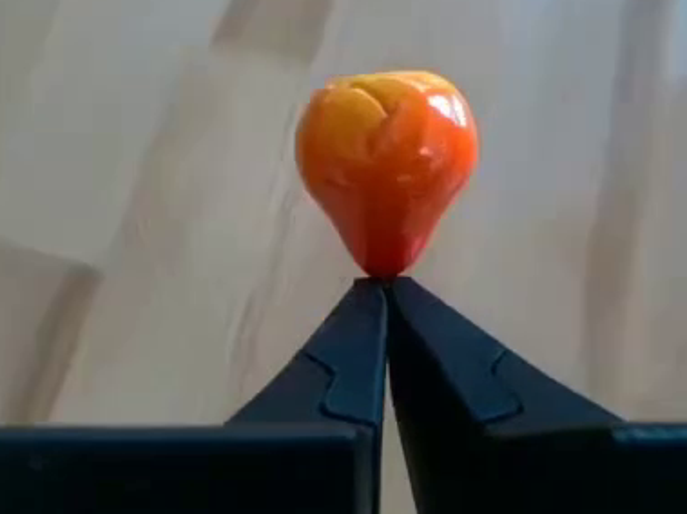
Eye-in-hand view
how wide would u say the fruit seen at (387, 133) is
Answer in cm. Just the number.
3.1
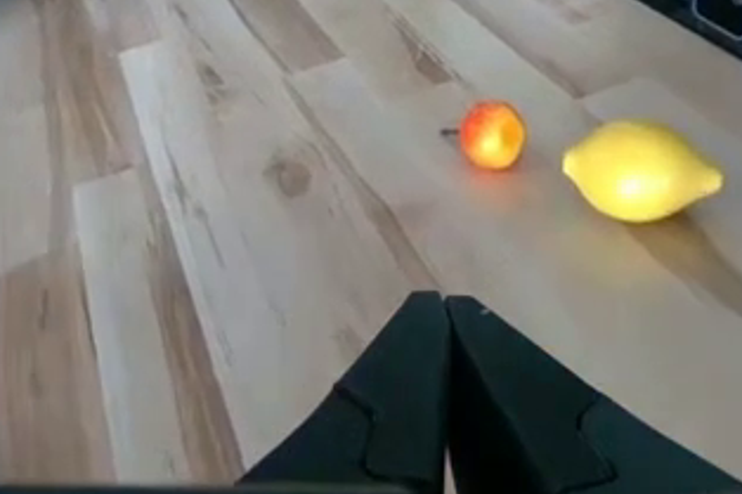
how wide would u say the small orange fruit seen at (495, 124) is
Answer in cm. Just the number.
3.2
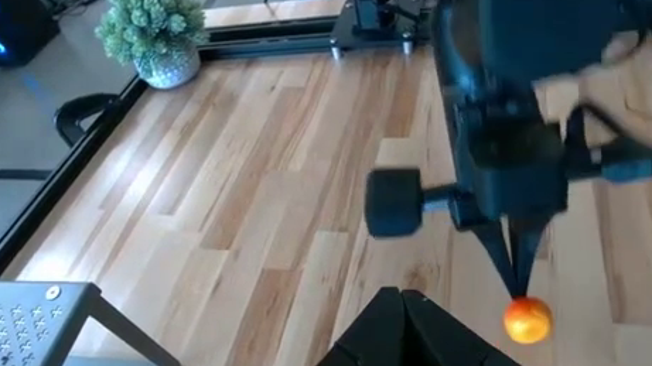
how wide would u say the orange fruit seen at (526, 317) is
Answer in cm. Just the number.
3.3
